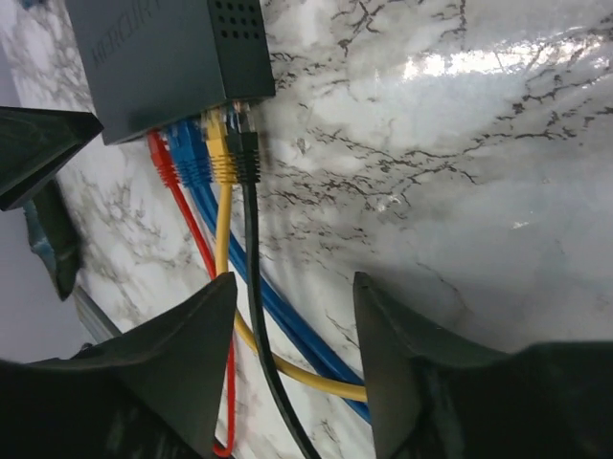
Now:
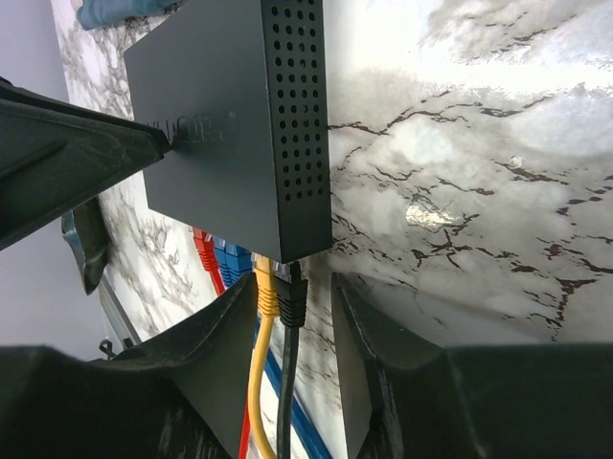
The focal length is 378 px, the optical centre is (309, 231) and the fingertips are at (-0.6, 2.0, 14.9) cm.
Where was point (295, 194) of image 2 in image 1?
[231, 32]
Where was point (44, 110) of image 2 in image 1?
out of view
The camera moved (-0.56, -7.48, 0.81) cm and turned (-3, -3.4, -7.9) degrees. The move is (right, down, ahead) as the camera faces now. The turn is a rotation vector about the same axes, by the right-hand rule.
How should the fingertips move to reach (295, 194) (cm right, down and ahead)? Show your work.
Same point in image 1: (231, 32)
Lens distortion: small
Corrected for the turn = (231, 32) rotated by (3, 3.4, 7.9) degrees = (282, 0)
Shift in y = 0 - 194 = -194 px
Pixels from centre = 0 - 231 = -231 px
Depth = (focal length × move down - pixels from centre × move ahead) / shift = (378 × (-7.48) - (-231) × 0.81) / (-194) = (-2827.44 - (-187.11)) / (-194) = -2640.33 / (-194) = 13.6 cm
Right of the camera = (x - centre x) × depth / focal length = (295 - 309) × 13.6 / 378 = -0.5 cm
Down from the camera = (y - centre y) × depth / focal length = (194 - 231) × 13.6 / 378 = -1.3 cm
From the fingertips = (right, down, depth) - fingertips = (-0.5, -1.3, 13.6) - (-0.6, 2.0, 14.9) = (0.1, -3.3, -1.3) cm
Would closing now pinch that exact spot? no
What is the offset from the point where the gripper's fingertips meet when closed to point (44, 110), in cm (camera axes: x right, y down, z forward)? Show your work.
Same point in image 1: out of view, so can't triangulate
Estimated depth ≈ 14.6 cm
Right of the camera ≈ -10.4 cm
Down from the camera ≈ -4.8 cm
From the fingertips = (right, down, depth) - fingertips = (-10.4, -4.8, 14.6) - (-0.6, 2.0, 14.9) = (-9.8, -6.8, -0.3) cm
Would closing now pinch that exact spot? no
